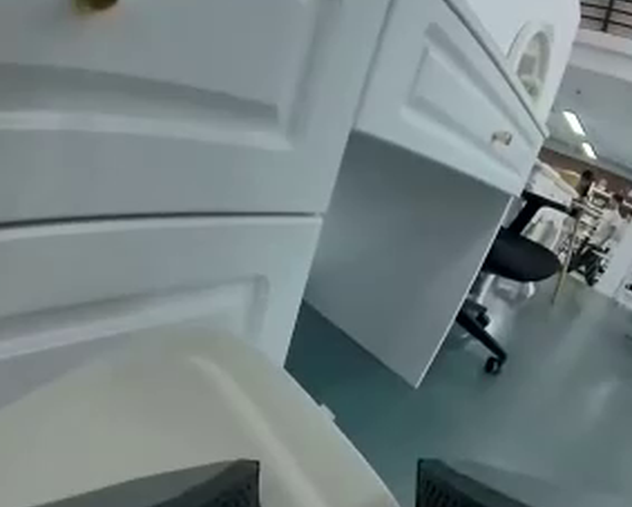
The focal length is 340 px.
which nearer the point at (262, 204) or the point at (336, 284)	The point at (262, 204).
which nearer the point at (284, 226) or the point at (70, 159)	The point at (70, 159).
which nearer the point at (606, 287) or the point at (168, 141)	The point at (168, 141).
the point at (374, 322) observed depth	41in.
